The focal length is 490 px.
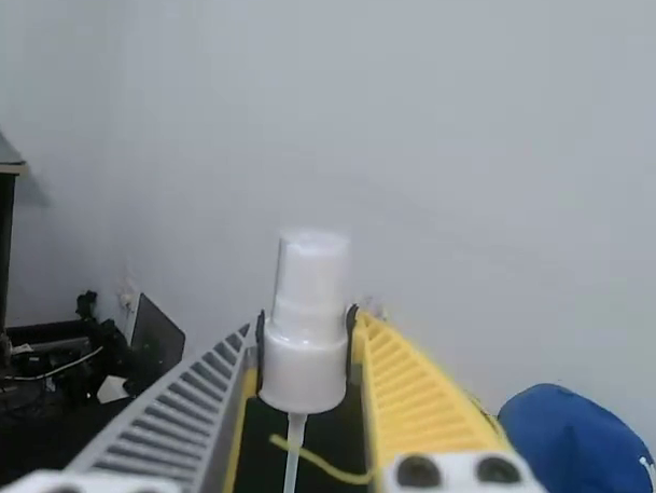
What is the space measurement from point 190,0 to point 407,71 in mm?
715

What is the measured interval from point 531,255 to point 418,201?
0.191 metres

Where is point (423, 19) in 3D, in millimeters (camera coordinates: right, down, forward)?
(147, -346, 748)

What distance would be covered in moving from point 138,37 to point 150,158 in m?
0.352

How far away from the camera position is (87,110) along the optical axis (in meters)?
1.589

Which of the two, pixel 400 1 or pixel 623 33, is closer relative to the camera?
pixel 623 33

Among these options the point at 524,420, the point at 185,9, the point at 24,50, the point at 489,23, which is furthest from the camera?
the point at 24,50

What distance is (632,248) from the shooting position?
0.558m

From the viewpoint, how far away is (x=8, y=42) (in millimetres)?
1492

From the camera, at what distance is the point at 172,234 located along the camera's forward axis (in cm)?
130.2

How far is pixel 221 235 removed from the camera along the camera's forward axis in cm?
114.9

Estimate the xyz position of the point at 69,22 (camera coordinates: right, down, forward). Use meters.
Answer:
(-0.807, -0.700, 1.509)

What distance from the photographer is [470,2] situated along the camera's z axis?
692mm

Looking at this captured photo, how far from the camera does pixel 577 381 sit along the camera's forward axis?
0.609m

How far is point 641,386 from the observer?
1.831 feet

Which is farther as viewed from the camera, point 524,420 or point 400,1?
point 400,1

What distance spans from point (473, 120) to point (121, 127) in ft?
3.819

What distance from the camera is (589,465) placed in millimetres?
459

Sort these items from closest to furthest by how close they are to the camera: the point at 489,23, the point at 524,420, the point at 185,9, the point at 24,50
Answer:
the point at 524,420 → the point at 489,23 → the point at 185,9 → the point at 24,50

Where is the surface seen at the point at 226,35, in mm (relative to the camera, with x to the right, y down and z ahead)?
(-229, -478, 1101)

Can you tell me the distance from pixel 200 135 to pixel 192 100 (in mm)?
95

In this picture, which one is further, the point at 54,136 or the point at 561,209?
the point at 54,136

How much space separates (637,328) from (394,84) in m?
0.484
